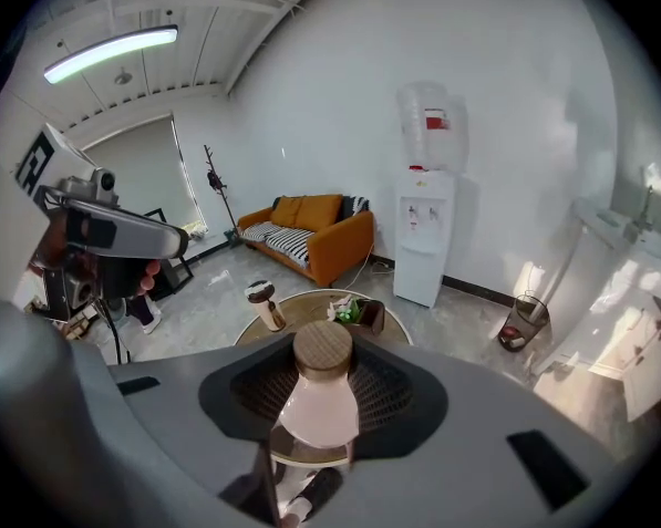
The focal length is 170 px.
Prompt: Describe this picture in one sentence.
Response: A gripper holds a pale bottle-like object with a round wooden top above a round table, in a white-walled room with an orange sofa and a water dispenser.

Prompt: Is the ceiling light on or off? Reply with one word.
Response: On

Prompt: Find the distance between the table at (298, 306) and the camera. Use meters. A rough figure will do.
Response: 0.7 meters from the camera.

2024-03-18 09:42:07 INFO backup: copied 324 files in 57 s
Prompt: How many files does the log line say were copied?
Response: The log line says 324 files were copied.

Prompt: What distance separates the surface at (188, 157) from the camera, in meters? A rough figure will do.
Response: Around 2.0 meters.

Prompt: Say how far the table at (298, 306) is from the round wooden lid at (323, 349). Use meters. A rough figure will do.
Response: It comes to 0.6 meters.

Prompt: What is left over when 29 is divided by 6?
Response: The remainder is 5, because 6 times 4 is 24.

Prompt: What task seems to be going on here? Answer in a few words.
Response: Gripping a wooden-topped object over a table

